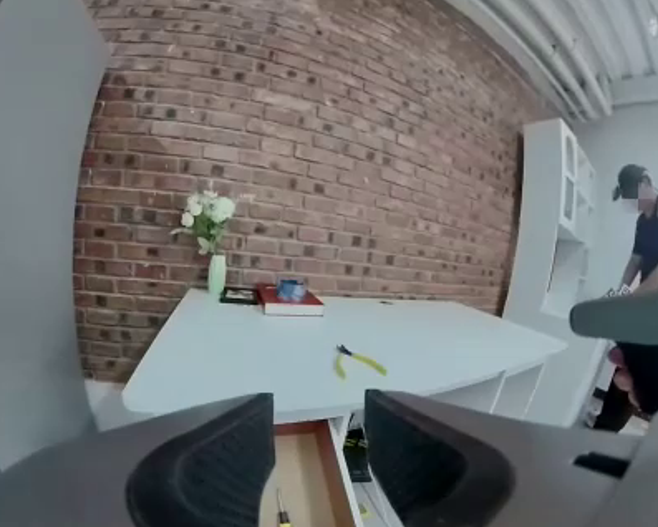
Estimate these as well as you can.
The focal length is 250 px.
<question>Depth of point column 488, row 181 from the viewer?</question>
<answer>50.4 in.</answer>
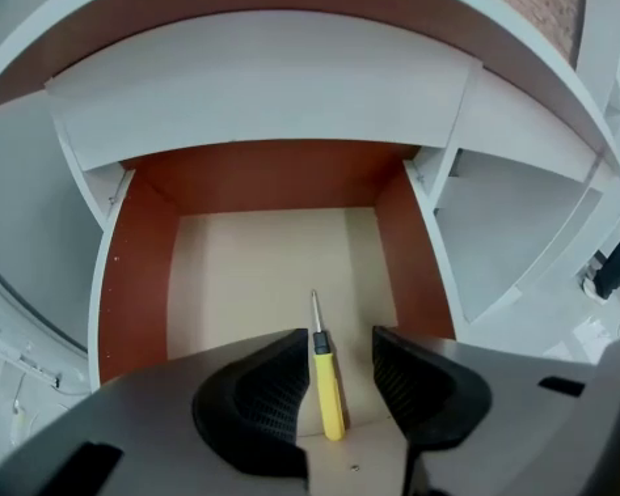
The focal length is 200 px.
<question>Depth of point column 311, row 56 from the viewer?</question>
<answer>3.3 in.</answer>
